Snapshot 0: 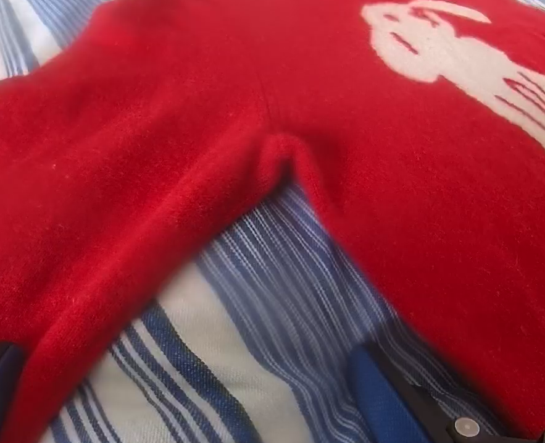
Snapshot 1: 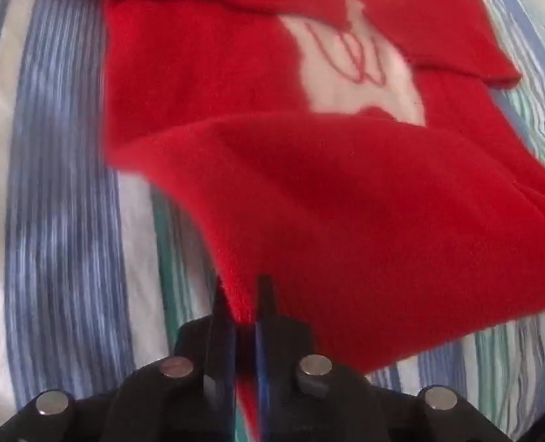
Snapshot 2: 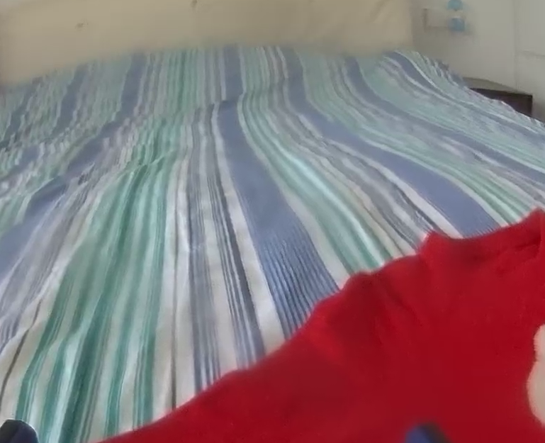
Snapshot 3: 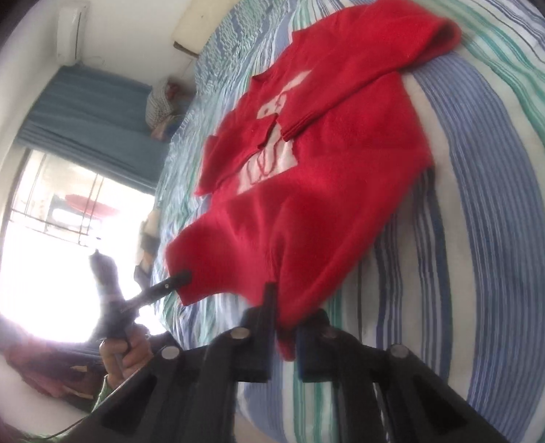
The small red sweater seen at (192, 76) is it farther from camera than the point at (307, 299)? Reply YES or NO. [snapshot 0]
YES
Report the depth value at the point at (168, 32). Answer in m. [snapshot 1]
Approximately 0.195 m.
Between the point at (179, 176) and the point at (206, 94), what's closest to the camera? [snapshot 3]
Looks like the point at (179, 176).
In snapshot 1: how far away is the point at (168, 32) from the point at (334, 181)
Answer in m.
It comes to 0.126 m.
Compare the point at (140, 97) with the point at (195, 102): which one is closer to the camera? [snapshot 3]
Going with the point at (195, 102).
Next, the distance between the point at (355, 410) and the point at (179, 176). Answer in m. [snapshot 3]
That's roughly 0.764 m.
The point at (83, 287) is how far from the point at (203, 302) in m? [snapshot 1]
Looks like 0.050 m.
